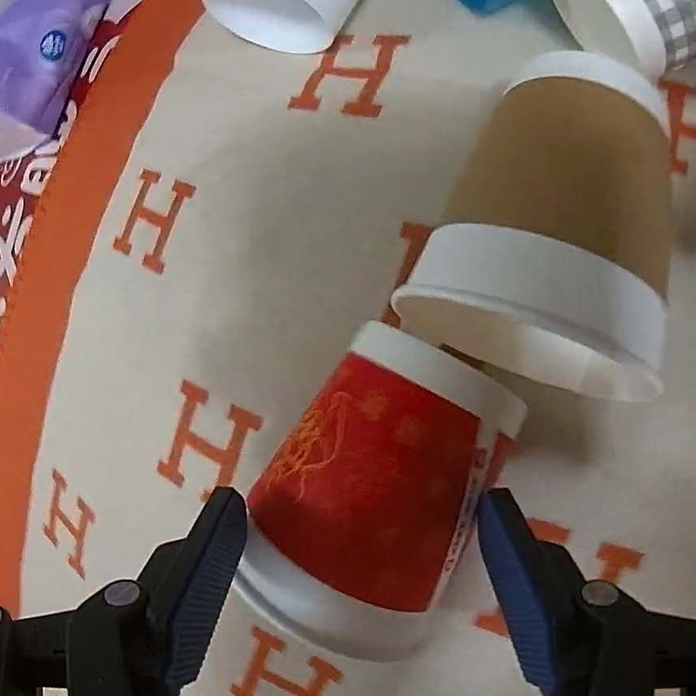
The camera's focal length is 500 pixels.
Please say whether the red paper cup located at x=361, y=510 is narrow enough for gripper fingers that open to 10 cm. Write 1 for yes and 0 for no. 1
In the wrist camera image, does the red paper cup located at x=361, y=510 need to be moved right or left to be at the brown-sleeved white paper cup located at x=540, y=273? Right.
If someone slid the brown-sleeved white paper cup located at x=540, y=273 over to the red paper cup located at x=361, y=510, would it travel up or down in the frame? Down.
